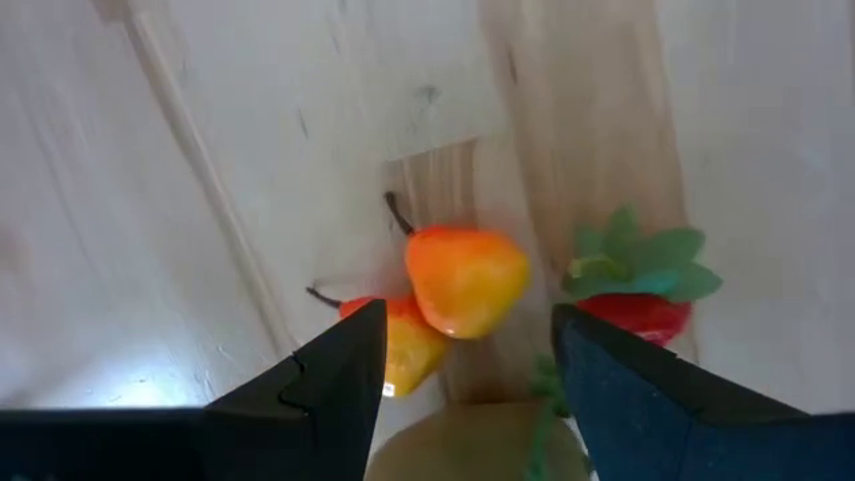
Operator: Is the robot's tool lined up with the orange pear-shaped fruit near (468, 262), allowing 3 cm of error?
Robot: Yes
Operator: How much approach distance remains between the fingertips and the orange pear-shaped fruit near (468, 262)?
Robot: Approximately 7 mm
